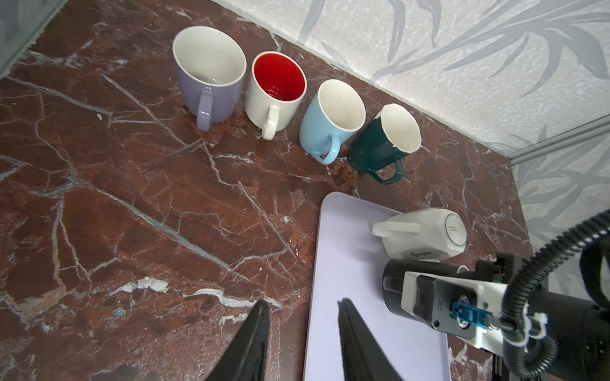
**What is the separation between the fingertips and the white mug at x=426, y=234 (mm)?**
295mm

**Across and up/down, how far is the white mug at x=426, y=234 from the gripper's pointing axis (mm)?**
right: 188mm; down: 114mm

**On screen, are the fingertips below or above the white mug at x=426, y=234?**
below

